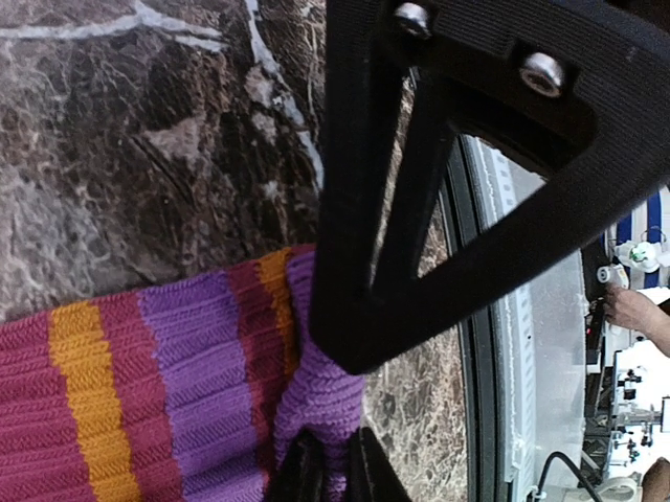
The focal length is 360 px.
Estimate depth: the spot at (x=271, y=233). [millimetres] Depth: 100 mm.
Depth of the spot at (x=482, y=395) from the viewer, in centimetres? 18.2 cm from the camera.
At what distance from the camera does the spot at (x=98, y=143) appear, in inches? It's 2.7 in away.
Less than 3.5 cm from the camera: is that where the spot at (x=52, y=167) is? No
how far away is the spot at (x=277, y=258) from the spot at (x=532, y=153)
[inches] Estimated: 2.8 in.
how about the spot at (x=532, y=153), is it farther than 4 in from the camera No
